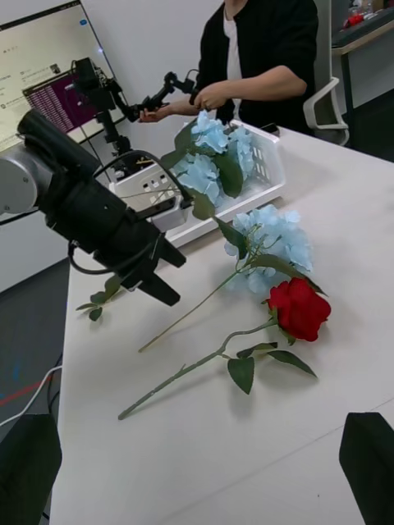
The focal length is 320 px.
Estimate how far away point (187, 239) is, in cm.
66.1
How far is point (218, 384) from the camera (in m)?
0.414
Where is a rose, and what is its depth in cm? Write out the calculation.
Pixel: (300, 307)
Edge pixels: (276, 286), (318, 330)
Apparent size = sqrt((318 - 276)^2 + (330 - 286)^2) = 61 px
Actual size: about 7.3 cm
Distance from the camera = focal length * actual size / apparent size = 320 * 7.3 / 61 = 38.3 cm
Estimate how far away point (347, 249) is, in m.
0.501
